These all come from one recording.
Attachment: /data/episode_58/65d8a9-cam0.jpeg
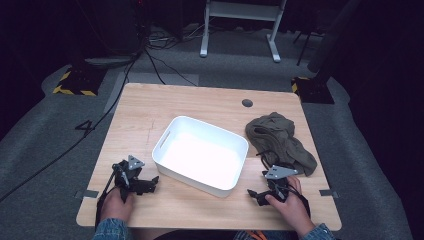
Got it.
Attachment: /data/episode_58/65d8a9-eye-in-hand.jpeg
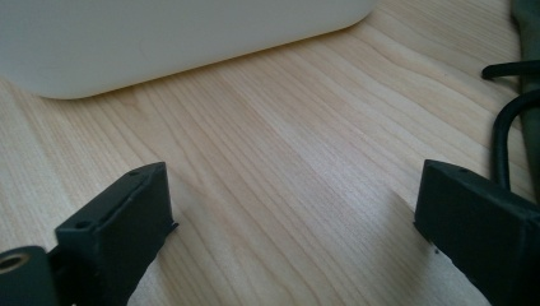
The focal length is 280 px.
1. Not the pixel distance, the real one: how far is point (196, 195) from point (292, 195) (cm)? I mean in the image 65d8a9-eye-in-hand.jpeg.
~3.6 cm.
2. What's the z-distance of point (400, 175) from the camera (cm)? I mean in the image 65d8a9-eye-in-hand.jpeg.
~10.8 cm.
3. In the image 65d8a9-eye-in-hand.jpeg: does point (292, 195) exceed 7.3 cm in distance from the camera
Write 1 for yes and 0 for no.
1
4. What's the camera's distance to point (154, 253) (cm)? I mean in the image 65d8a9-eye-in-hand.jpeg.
~7.5 cm.
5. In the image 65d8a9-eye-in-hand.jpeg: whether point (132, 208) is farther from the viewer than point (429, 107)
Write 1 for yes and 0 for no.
0
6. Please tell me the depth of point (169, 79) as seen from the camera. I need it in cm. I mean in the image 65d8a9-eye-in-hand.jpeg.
~13.0 cm.
